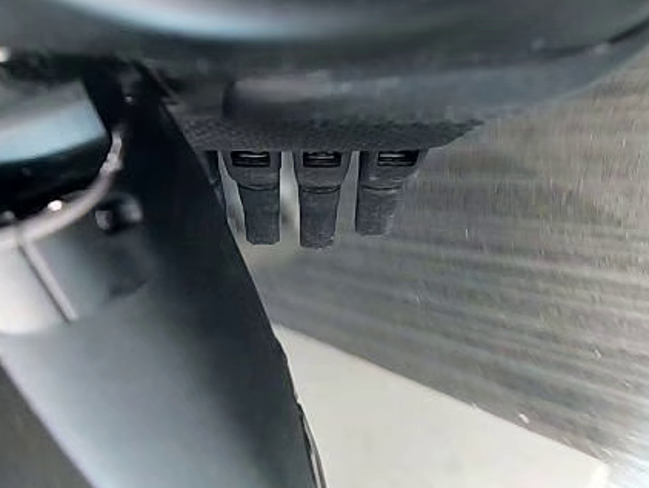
- i need the depth for the surface at (615,96)
A rough figure will do.
- about 56 cm
- please estimate depth for the surface at (479,253)
A rough figure will do.
- about 69 cm
- does the surface at (380,280) sit further than 30 cm away from the lens
Answer yes or no.
- yes
- Is the surface at (469,103) farther from the camera than the surface at (543,359)? Answer yes or no.
- no
